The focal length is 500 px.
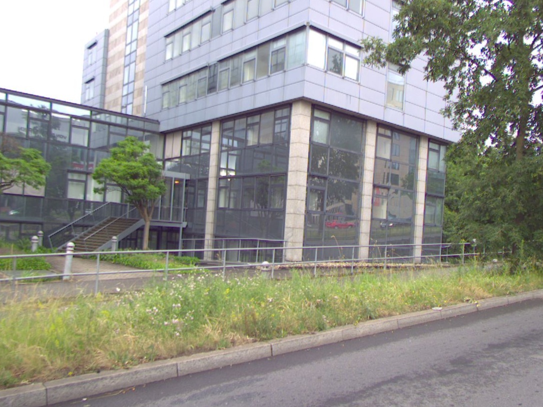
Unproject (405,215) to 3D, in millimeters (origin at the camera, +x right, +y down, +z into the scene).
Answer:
(7940, 702, 29582)

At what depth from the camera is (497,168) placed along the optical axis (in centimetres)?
1258

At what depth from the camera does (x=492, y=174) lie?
1255 cm

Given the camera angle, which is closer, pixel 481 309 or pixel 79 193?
pixel 481 309

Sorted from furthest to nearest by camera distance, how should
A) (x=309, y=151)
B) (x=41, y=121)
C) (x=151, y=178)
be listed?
(x=41, y=121), (x=151, y=178), (x=309, y=151)

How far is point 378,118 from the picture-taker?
27.5 m

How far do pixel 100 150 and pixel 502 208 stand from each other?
88.1ft

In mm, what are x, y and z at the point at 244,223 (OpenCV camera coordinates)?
(-1522, 1090, 27299)

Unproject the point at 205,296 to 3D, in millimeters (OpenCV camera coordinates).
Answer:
(-886, 1211, 6635)

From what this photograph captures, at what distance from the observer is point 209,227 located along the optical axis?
1178 inches

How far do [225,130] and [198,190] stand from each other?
833 centimetres

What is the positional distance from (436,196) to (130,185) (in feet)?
62.6

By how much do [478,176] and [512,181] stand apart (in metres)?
1.95

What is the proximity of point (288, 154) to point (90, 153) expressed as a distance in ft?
48.6

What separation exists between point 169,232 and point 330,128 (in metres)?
15.8

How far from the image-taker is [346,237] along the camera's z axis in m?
26.4

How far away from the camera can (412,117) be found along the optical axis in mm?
28817

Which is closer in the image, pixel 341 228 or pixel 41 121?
pixel 341 228

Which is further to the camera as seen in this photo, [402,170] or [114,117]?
[114,117]

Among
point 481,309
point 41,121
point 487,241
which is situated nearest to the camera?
point 481,309

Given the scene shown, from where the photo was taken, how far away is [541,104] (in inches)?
525

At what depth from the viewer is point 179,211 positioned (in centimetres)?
3641

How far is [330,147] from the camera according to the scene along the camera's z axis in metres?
25.6
